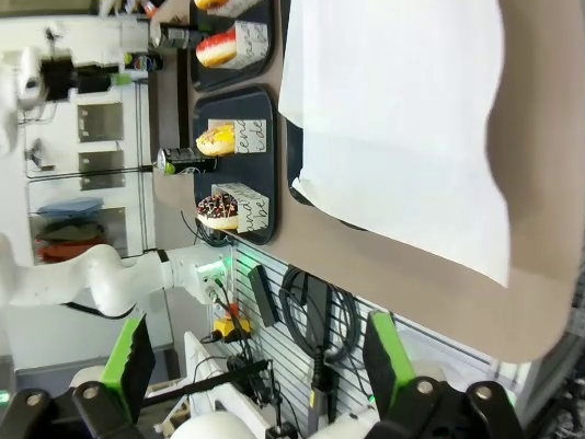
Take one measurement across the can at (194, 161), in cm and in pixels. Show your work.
True size ≈ 11.8 cm
Edges: (157, 161), (216, 161)
Apparent size = 216 − 157 = 59 px
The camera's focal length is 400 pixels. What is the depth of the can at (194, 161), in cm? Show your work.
Distance = focal length × true size ÷ apparent size = 400 × 11.8 ÷ 59 = 80.0 cm
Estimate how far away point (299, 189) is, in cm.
50.7
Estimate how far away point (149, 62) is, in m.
1.00
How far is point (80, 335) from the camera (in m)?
4.41
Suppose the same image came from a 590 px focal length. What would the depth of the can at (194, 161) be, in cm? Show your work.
Distance = focal length × true size ÷ apparent size = 590 × 11.8 ÷ 59 = 118.0 cm
